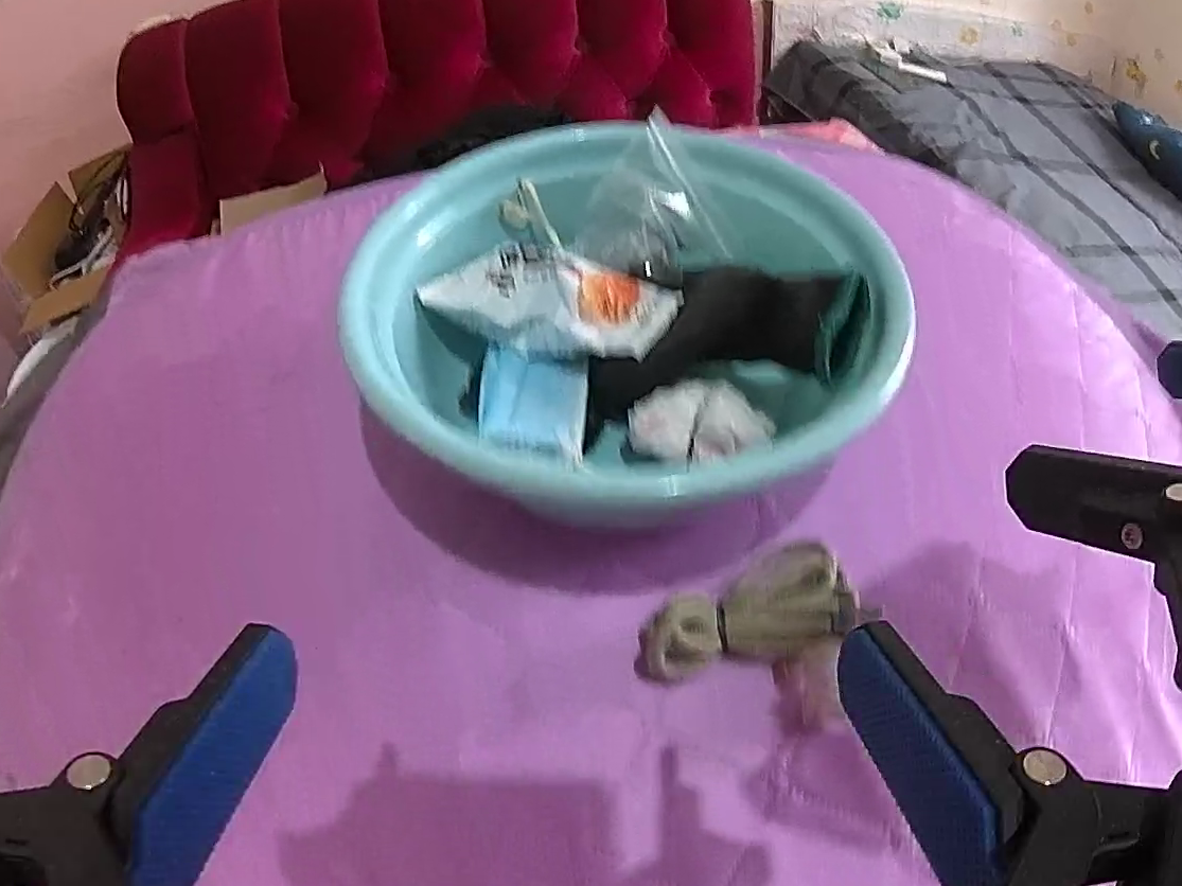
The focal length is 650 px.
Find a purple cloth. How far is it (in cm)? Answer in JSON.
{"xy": [499, 860], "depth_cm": 22.1}
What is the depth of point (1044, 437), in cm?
31.3
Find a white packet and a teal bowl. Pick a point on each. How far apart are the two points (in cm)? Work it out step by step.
White packet: at (534, 300), depth ≈ 33.0 cm
Teal bowl: at (423, 343), depth ≈ 34.2 cm
Difference across the image ≈ 6.4 cm
Depth difference = 34.2 − 33.0 = 1.2 cm
Total distance = √(difference across the image² + depth difference²) = √(6.4² + 1.2²) = 6.5 cm
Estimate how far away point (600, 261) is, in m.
0.358
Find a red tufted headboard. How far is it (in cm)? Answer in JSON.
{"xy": [340, 70], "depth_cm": 98.3}
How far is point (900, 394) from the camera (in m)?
0.345
